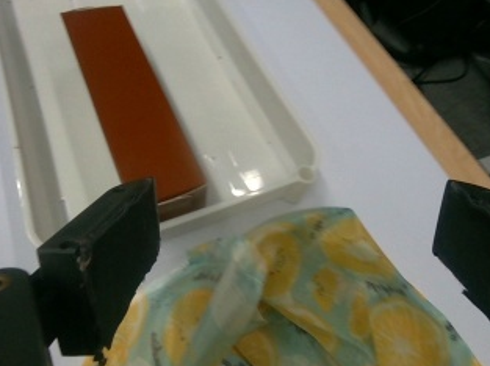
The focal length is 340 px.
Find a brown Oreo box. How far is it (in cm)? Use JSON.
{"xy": [149, 146], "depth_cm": 21.9}
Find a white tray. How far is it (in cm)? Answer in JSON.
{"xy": [249, 141], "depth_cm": 30.9}
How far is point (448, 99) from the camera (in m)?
1.429
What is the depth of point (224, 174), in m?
0.286
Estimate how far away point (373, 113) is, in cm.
36.9
